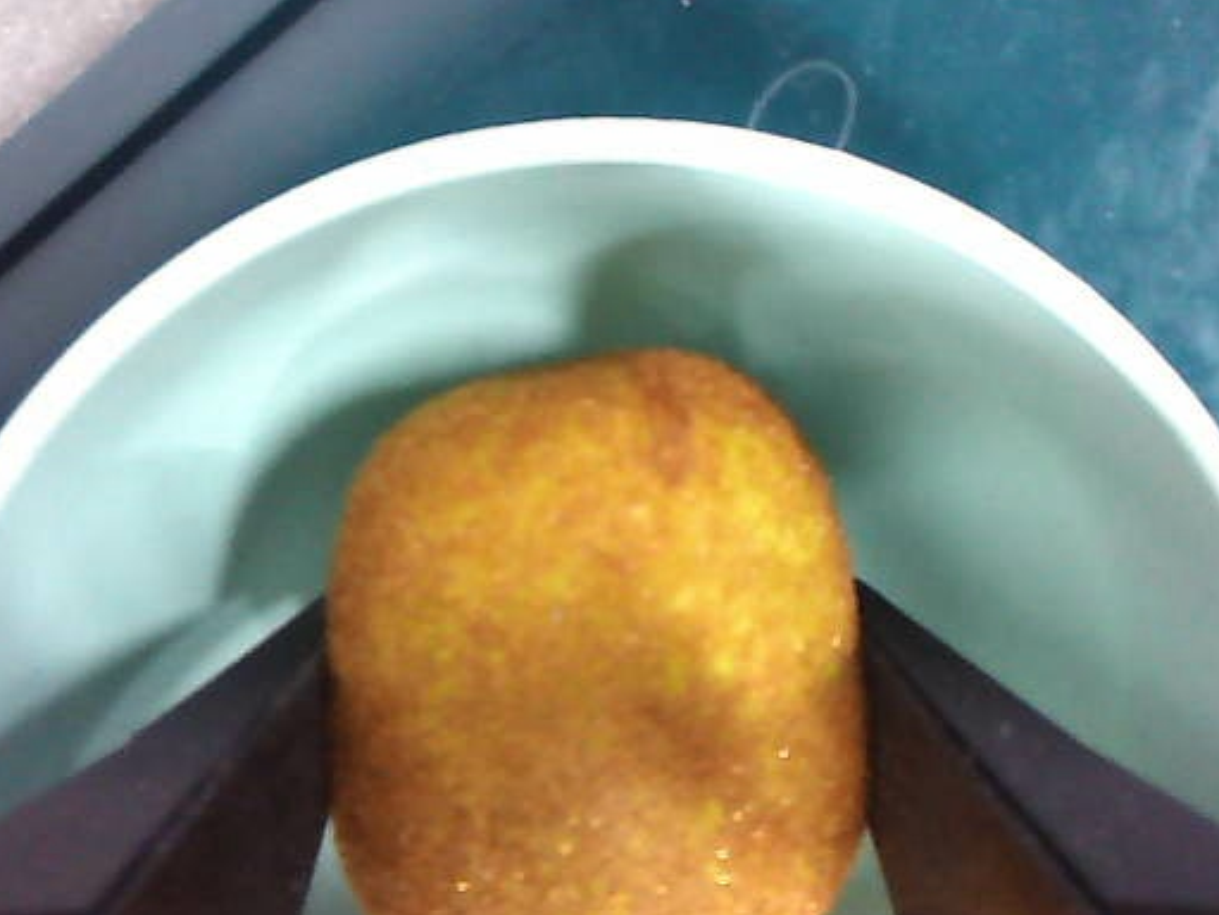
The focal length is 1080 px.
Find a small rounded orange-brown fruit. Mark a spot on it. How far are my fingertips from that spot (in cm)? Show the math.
Where the fingertips would meet: pixel (607, 618), depth ≈ 12.3 cm
Small rounded orange-brown fruit: pixel (594, 596), depth ≈ 9.5 cm
Forward = object depth − fingertip depth = 9.5 − 12.3 = -2.8 cm
Right of the fingertips ≈ -0.1 cm
Down from the fingertips ≈ -0.9 cm
Distance = √(forward² + right² + down²) = √((-2.8)² + (-0.1)² + (-0.9)²) = 2.9 cm
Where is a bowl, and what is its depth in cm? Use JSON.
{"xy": [1044, 494], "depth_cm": 11.3}
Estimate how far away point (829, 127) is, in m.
0.15
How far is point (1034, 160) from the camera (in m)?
0.15
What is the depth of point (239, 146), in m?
0.15
